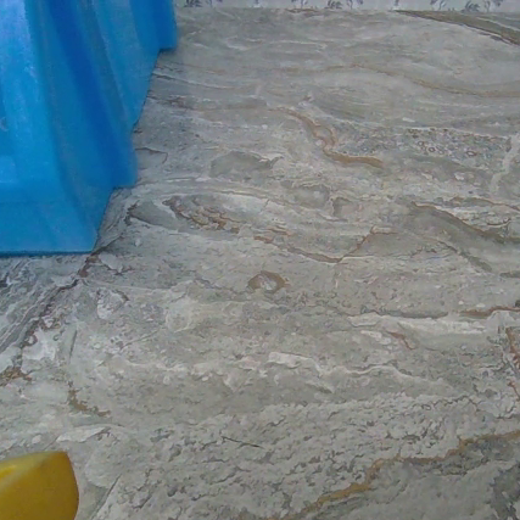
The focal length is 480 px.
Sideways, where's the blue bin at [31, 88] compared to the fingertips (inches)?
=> left 3.2 in
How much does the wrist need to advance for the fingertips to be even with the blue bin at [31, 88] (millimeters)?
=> about 82 mm
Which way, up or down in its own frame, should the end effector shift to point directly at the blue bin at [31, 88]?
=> up
